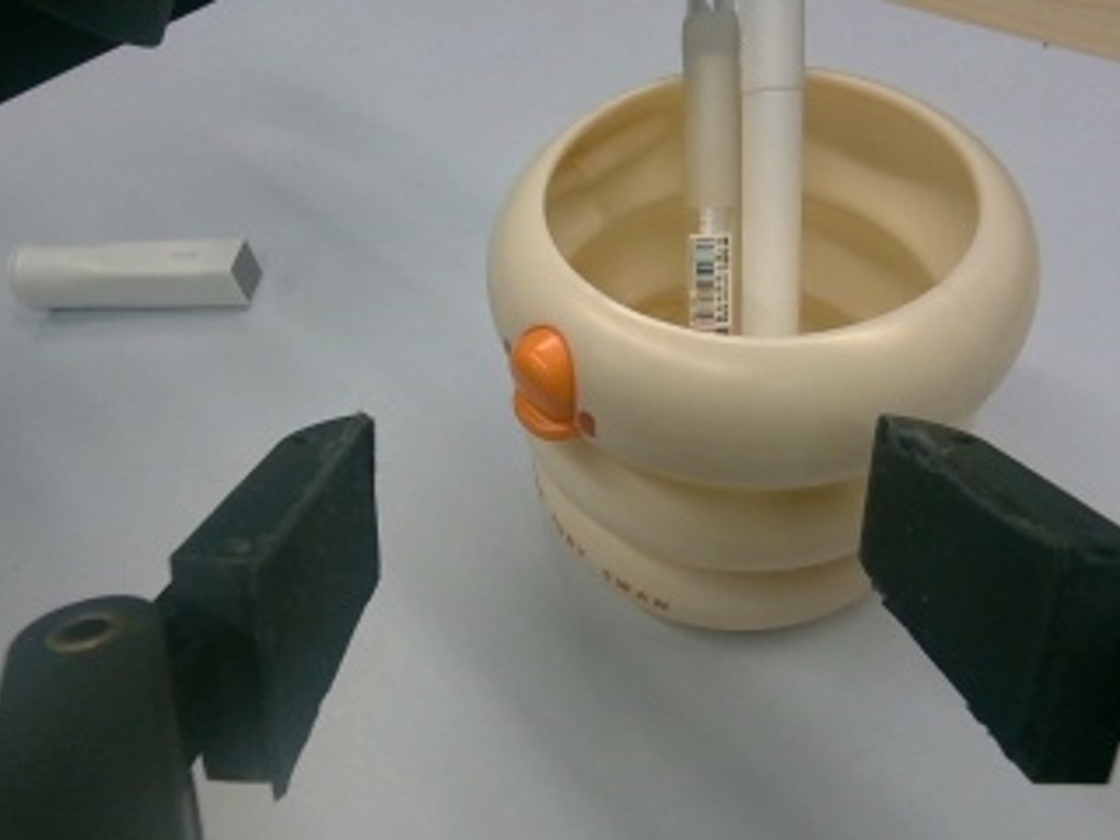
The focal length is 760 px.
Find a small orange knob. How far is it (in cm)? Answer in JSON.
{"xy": [547, 379], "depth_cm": 12.9}
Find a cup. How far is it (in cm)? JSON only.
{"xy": [789, 404], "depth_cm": 11.6}
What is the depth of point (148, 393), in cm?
26.5
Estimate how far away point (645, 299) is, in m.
0.205
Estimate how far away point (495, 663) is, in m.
0.193
